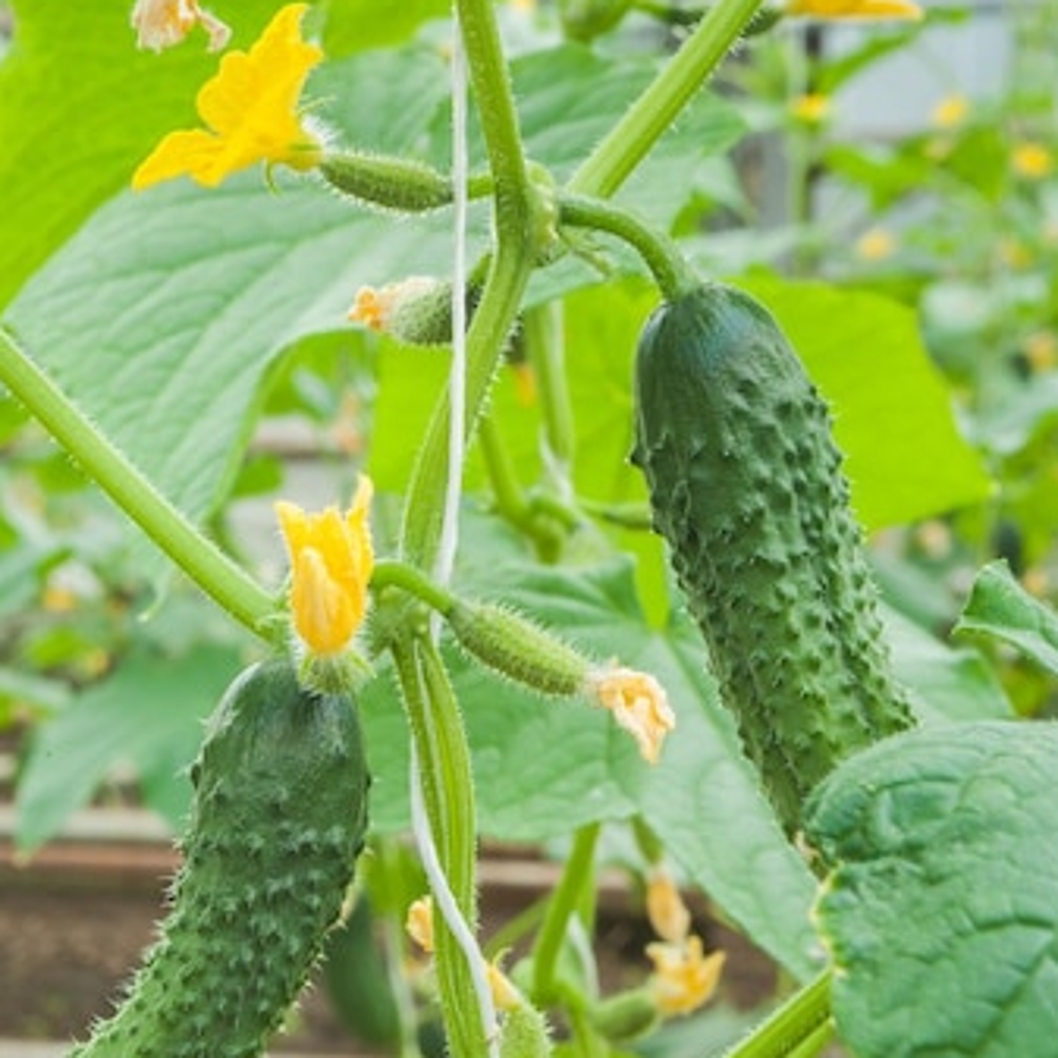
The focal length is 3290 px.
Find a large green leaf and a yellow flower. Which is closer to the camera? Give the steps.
Large green leaf: pixel (280, 274), depth ≈ 77.6 cm
Yellow flower: pixel (246, 111), depth ≈ 56.9 cm
Comparison: 56.9 < 77.6
Closer to the camera: yellow flower
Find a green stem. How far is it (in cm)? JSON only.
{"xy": [23, 381], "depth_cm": 60.5}
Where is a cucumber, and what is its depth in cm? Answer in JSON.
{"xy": [764, 541], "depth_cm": 58.5}
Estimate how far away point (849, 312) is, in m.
0.905
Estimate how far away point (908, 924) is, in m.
0.491
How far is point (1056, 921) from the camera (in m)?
0.483
